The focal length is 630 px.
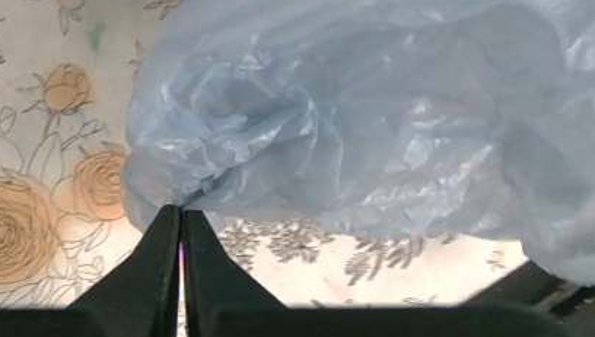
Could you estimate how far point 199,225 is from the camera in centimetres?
12.9

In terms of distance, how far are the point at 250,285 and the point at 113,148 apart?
6.02 inches

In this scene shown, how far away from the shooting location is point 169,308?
0.086 m

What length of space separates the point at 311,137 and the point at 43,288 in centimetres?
12.2

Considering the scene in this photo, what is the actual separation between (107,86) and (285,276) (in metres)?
0.107

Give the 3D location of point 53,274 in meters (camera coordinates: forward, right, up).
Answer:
(0.219, -0.089, -0.039)

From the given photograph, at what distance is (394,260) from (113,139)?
0.138 m

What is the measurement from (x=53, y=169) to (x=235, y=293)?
152 mm

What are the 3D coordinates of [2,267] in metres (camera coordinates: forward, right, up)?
(0.210, -0.104, -0.035)

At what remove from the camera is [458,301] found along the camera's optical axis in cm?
31.2

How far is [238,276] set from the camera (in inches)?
3.97

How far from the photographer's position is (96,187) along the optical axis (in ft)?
0.749

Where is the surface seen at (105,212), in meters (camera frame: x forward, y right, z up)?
(0.230, -0.072, -0.017)

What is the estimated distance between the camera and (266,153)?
0.156 m

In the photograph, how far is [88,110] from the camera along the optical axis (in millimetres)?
228

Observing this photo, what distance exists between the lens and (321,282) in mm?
275

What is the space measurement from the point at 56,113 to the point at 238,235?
0.088m

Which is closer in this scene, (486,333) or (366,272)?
(486,333)

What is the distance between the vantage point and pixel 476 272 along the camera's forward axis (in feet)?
1.044
